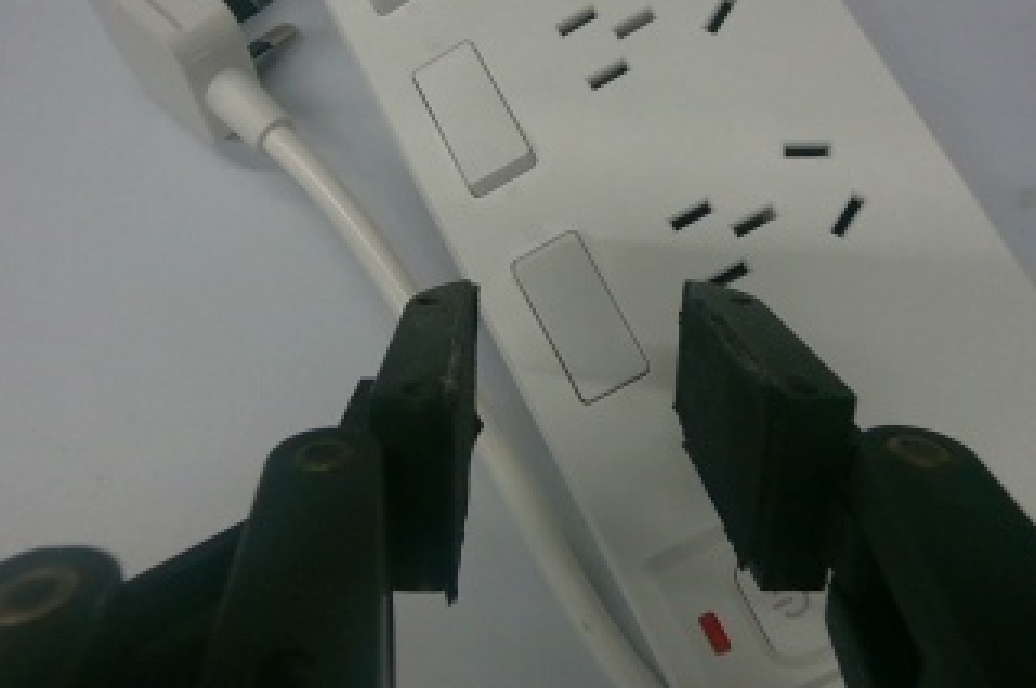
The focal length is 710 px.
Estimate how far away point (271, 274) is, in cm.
16.8
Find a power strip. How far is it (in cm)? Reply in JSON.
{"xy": [660, 134], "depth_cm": 13.0}
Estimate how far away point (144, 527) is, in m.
0.166
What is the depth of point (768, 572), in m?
0.075
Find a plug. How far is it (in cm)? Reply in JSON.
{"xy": [170, 14], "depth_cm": 14.0}
